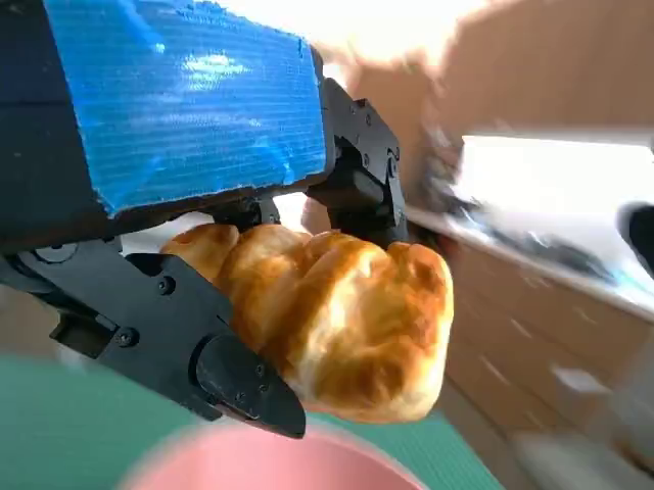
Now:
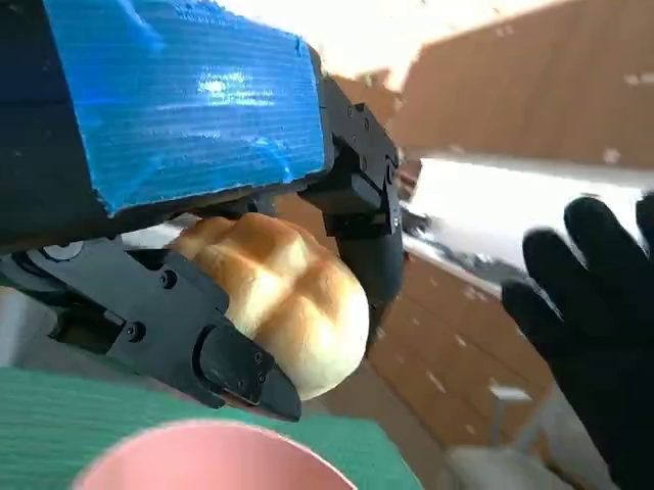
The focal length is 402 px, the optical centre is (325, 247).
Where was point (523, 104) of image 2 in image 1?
[575, 70]
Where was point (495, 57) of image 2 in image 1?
[540, 23]
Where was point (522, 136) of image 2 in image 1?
[576, 105]
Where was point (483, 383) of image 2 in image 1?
[547, 371]
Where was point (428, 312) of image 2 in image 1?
[482, 299]
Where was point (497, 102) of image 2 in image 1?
[544, 71]
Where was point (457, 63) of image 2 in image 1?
[497, 35]
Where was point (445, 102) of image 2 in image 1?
[486, 78]
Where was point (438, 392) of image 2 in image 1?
[498, 382]
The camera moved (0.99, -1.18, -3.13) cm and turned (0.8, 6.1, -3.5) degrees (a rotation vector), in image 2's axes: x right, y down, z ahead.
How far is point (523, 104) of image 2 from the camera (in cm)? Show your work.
In image 1: (575, 70)
Lens distortion: small
Corrected for the turn = (575, 70) rotated by (-0.8, -6.1, 3.5) degrees = (527, 100)
Disparity in x = 527 - 523 = 4 px, too small to triangulate
Depth by eye: about 217.3 cm
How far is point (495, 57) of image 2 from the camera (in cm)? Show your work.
In image 1: (540, 23)
Lens distortion: small
Corrected for the turn = (540, 23) rotated by (-0.8, -6.1, 3.5) degrees = (499, 53)
Disparity in x = 499 - 495 = 4 px, too small to triangulate
Depth by eye: about 246.7 cm
